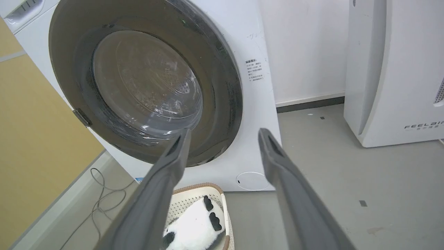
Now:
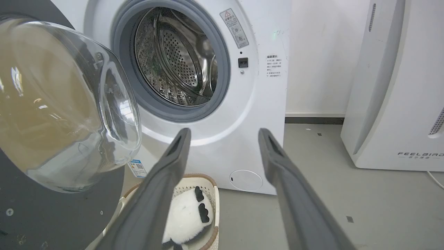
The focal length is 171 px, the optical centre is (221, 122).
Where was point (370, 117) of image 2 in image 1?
[369, 95]
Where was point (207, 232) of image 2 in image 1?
[222, 238]
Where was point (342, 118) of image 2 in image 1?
[343, 98]
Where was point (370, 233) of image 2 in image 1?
[385, 215]
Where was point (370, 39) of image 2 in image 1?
[356, 15]
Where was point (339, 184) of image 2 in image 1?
[348, 168]
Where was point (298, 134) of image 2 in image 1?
[300, 121]
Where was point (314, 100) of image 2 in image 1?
[310, 84]
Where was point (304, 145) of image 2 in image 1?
[308, 132]
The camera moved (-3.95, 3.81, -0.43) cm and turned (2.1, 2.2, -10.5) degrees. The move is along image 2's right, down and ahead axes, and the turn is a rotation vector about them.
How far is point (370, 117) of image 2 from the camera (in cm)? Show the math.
Same point in image 1: (369, 95)
Lens distortion: too large to triangulate
Depth by eye ≈ 56.9 cm
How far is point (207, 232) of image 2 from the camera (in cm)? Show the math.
Same point in image 1: (222, 238)
Lens distortion: small
Corrected for the turn = (222, 238) rotated by (-2.1, -2.2, 10.5) degrees = (193, 245)
Shift in x = 193 - 207 = -14 px
Pixels from centre = 193 - 221 = -28 px
Depth = (focal length · move right - pixels from centre · move ahead) / shift = (171 · (-3.95) - (-28) · (-0.43)) / (-14) = (-675.45 - 12.04) / (-14) = -687.49 / (-14) = 49.1 cm
